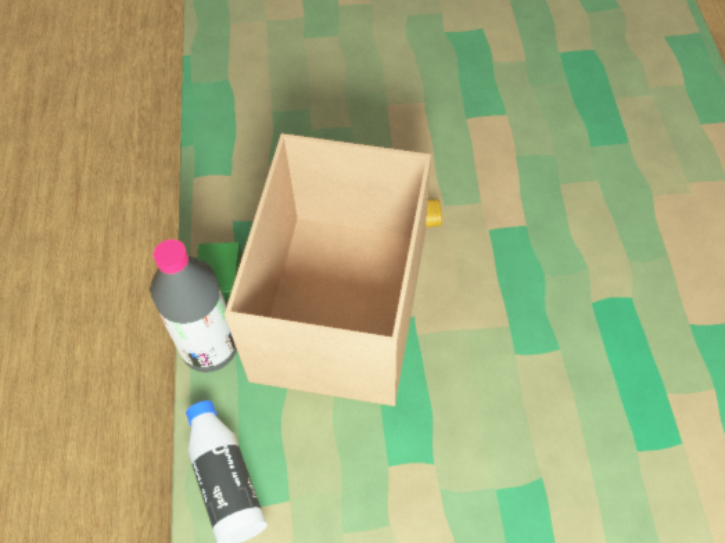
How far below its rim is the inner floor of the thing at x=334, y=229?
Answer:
Approx. 161 mm
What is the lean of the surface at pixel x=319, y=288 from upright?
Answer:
Approx. 90°
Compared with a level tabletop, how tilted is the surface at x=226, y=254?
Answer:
Approx. 0°
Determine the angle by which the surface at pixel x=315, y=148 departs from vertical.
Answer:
Approx. 1°
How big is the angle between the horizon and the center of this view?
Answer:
Approx. 60°
